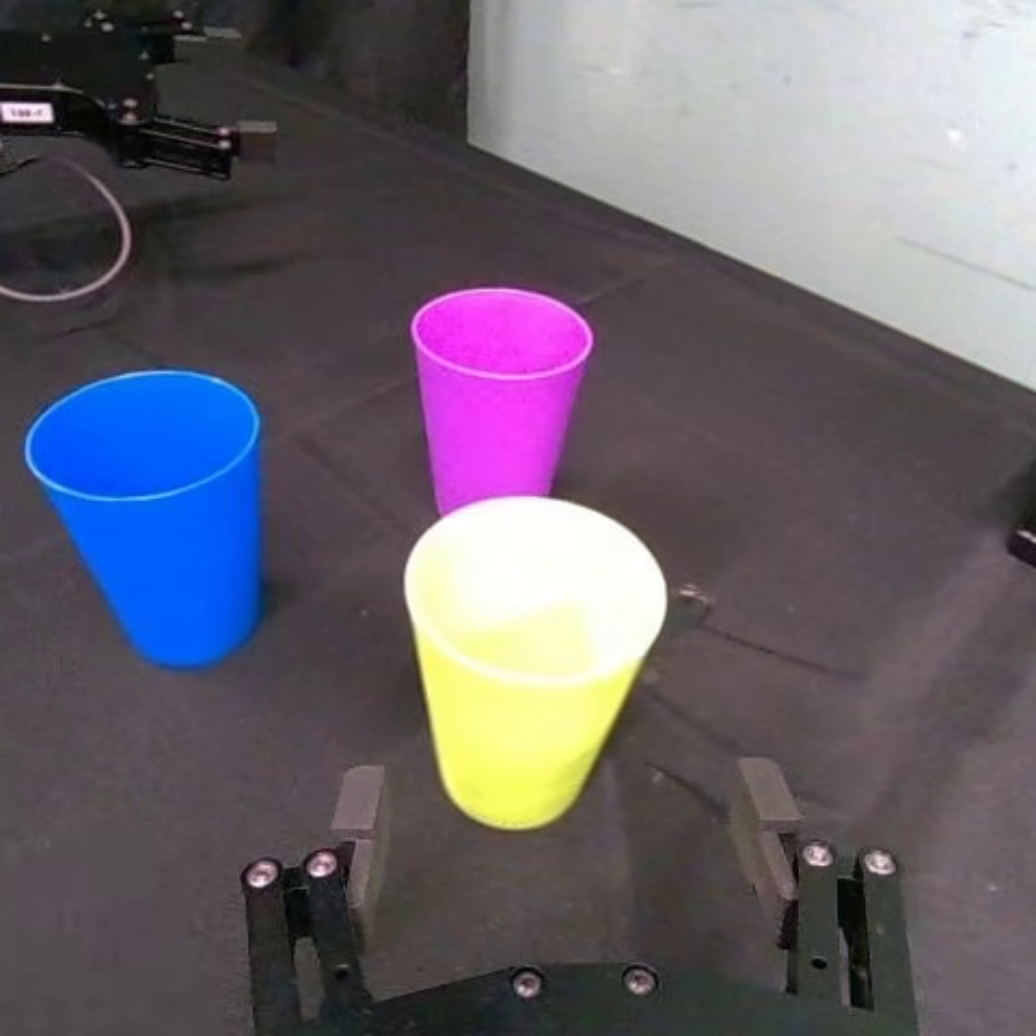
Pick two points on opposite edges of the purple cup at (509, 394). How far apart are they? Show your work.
Actual size ≈ 5.6 cm
Edge pixels: (422, 406), (579, 385)
Size in the image = sqrt((579 - 422)^2 + (406 - 385)^2) = 158 px
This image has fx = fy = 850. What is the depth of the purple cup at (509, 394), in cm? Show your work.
Distance = focal length * actual size / size in the image = 850 * 5.6 / 158 = 30.1 cm
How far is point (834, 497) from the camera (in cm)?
37.6
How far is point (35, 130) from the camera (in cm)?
39.2
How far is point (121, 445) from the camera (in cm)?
26.9
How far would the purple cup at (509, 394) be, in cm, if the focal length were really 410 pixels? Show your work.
Distance = focal length * actual size / size in the image = 410 * 5.6 / 158 = 14.5 cm
